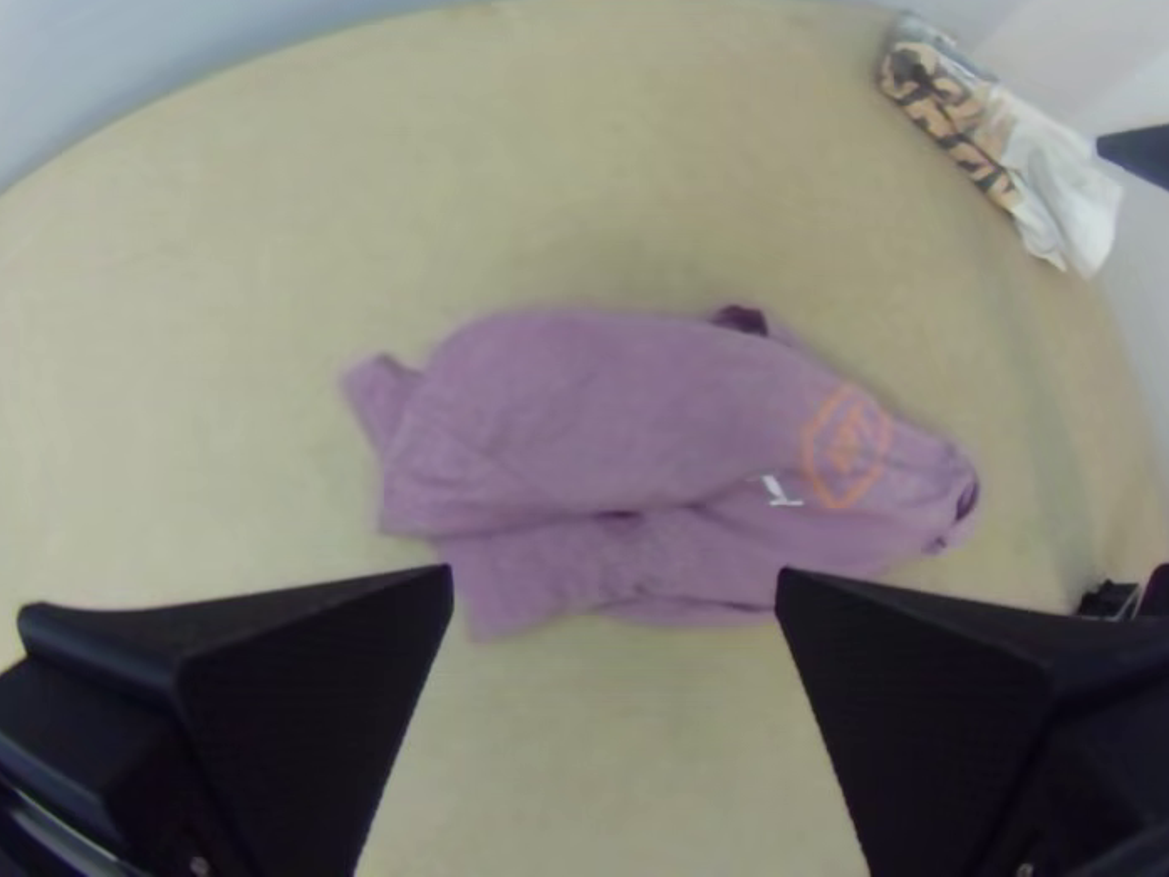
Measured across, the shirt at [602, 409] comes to 16.4 centimetres.
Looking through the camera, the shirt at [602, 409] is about 27.1 centimetres away.
